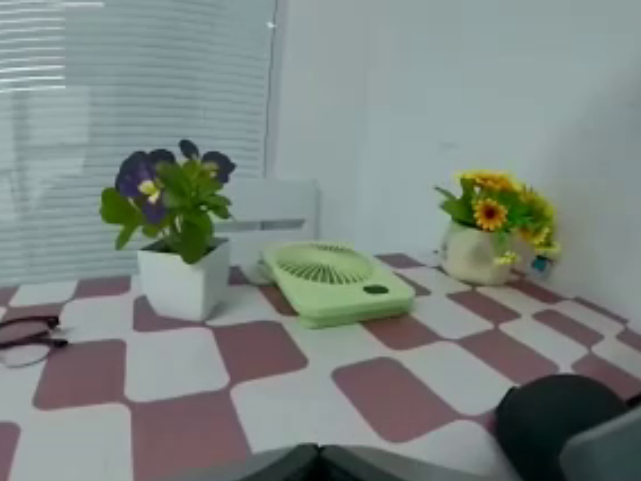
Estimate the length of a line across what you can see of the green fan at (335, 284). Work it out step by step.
True size ≈ 13.7 cm
Edges: (276, 284), (407, 284)
Size in pixels = 407 − 276 = 131 px
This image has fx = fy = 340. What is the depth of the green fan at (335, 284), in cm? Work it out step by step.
Depth = focal length × true size ÷ size in pixels = 340 × 13.7 ÷ 131 = 35.6 cm
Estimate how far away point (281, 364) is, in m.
0.255
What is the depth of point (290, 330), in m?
0.303
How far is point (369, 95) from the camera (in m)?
0.865
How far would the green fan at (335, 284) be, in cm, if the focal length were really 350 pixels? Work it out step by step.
Depth = focal length × true size ÷ size in pixels = 350 × 13.7 ÷ 131 = 36.6 cm
